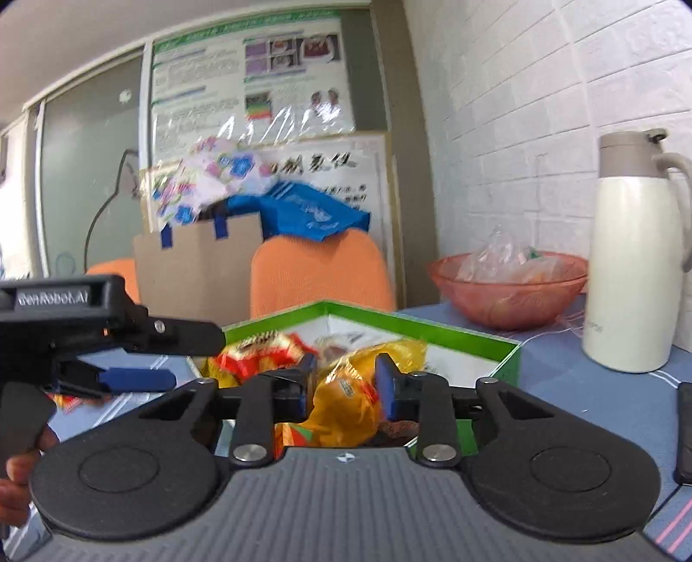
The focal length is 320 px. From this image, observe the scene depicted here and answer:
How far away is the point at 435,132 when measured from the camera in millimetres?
967

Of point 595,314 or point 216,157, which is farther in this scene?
point 216,157

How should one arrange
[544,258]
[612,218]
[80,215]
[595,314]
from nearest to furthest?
[612,218] < [595,314] < [544,258] < [80,215]

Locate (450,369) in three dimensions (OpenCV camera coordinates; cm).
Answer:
(9.1, 7.7, 27.2)

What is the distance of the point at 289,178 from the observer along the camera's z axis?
1062mm

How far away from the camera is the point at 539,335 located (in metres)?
0.365

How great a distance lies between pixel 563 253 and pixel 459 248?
1.684 feet

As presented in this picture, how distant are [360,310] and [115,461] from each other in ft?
1.108

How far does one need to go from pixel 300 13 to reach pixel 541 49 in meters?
0.978

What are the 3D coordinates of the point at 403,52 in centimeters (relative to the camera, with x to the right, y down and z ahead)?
(20.1, -86.8, 96.9)

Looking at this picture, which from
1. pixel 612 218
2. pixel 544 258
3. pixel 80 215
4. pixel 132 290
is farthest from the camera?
pixel 80 215

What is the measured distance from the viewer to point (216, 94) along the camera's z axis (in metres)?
0.956

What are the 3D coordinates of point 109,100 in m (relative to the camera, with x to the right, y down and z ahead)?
(-1.018, -0.775, 0.907)

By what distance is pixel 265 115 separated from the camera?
1000mm

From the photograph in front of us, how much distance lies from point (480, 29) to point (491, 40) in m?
0.060

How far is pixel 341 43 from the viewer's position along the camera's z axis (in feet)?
3.141

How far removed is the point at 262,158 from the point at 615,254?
991 mm

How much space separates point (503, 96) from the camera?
548mm

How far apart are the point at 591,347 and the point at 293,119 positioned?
1.080m

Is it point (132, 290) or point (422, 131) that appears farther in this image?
point (422, 131)

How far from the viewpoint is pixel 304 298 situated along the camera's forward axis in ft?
2.554

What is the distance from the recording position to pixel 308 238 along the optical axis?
805mm

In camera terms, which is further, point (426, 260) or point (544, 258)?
point (426, 260)
